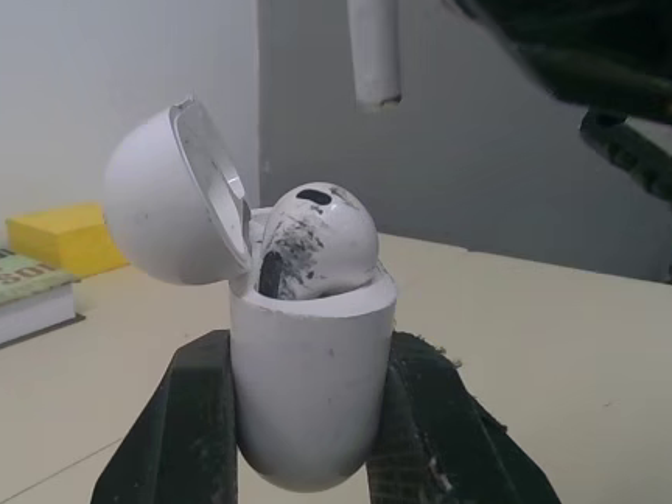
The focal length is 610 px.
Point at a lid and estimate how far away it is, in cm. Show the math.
Pixel: (176, 206)
Opposite edges: (141, 126), (208, 282)
Apparent size = sqrt((208 - 141)**2 + (282 - 126)**2) = 170 px
Actual size ~ 1.9 cm
Distance = focal length * actual size / apparent size = 610 * 1.9 / 170 = 6.8 cm
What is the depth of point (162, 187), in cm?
6.6
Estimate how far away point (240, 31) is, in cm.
84.8
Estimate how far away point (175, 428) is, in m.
0.067
